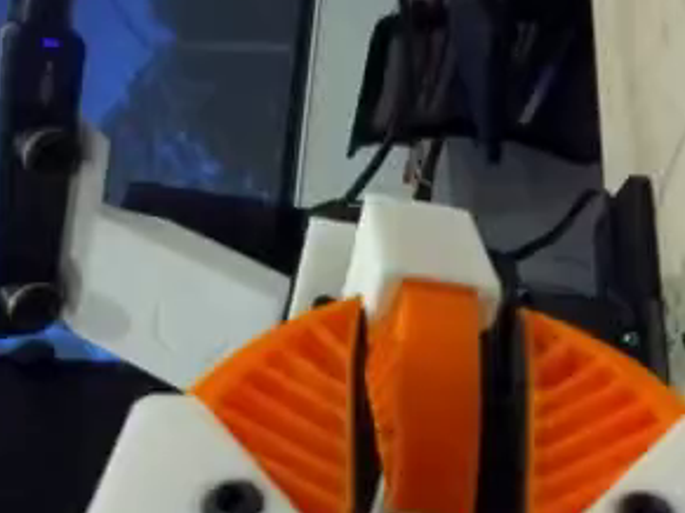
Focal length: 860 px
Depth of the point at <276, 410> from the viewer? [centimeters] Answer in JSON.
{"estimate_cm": 13.3}
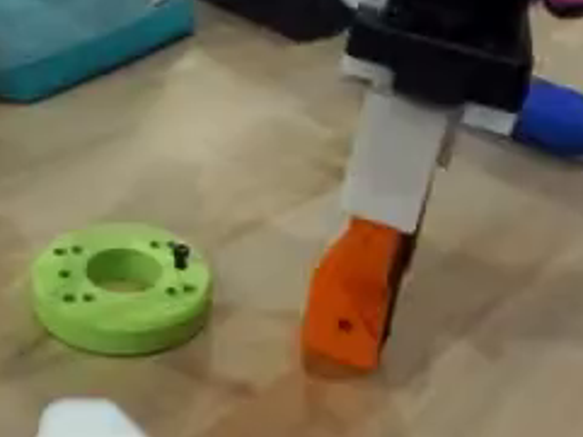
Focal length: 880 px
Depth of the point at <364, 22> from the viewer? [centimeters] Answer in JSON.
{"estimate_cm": 32.7}
